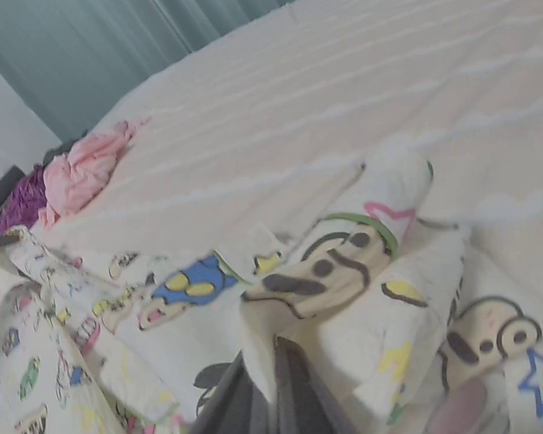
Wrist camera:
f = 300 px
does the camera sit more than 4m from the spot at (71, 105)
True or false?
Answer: False
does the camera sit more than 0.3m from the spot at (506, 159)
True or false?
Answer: False
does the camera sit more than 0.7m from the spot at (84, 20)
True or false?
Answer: True
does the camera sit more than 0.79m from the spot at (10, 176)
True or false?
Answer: True
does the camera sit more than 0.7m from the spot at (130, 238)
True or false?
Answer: False
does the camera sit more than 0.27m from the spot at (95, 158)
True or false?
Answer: True
